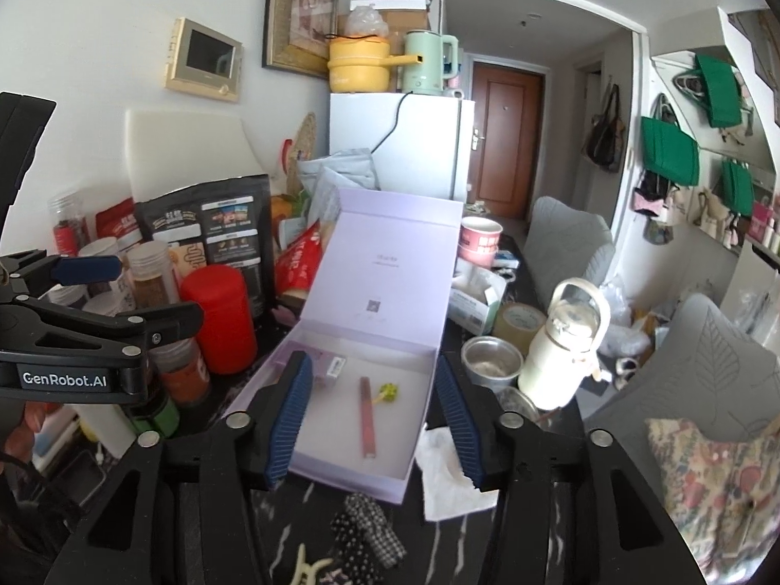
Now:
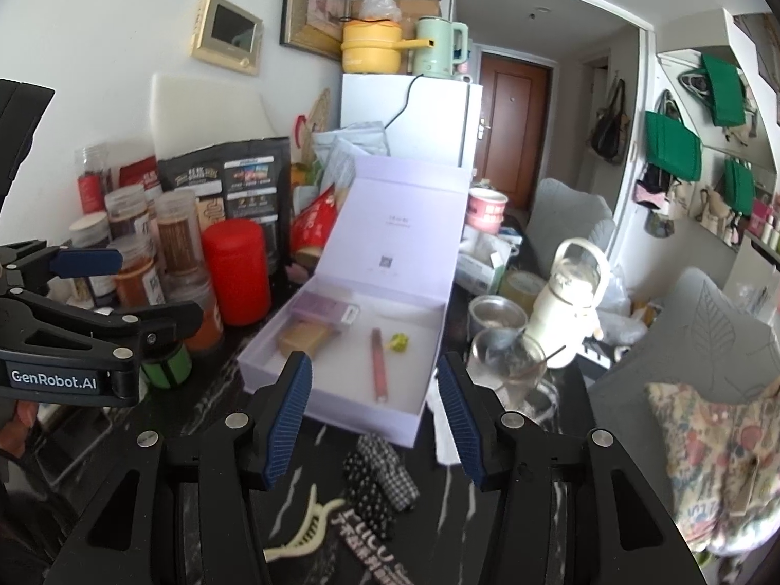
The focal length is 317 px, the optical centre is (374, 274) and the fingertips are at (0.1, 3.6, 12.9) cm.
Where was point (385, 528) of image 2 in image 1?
out of view
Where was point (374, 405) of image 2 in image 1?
[361, 463]
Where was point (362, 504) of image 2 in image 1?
[349, 565]
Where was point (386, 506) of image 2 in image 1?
[373, 566]
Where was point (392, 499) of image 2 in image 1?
[379, 558]
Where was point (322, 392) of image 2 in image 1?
[309, 450]
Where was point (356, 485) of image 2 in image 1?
[343, 545]
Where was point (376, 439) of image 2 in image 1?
[363, 500]
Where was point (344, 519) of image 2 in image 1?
[332, 578]
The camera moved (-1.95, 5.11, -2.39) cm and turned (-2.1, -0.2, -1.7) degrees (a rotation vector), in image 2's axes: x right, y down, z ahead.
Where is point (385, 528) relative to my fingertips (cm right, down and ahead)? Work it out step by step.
In image 1: out of view, so can't triangulate
Depth by eye ≈ 21.7 cm
Right of the camera ≈ 1.0 cm
Down from the camera ≈ 22.7 cm
Offset = (right, down, depth) - fingertips = (1.0, 22.7, 21.7) - (0.1, 3.6, 12.9) = (0.9, 19.1, 8.8) cm
Between the fingers? no
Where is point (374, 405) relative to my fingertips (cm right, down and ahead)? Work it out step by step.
In image 1: (361, 463)
Lens distortion: too large to triangulate
Depth by eye ≈ 30.2 cm
Right of the camera ≈ 0.0 cm
Down from the camera ≈ 13.2 cm
Offset = (right, down, depth) - fingertips = (0.0, 13.2, 30.2) - (0.1, 3.6, 12.9) = (-0.1, 9.6, 17.3) cm
Between the fingers? no
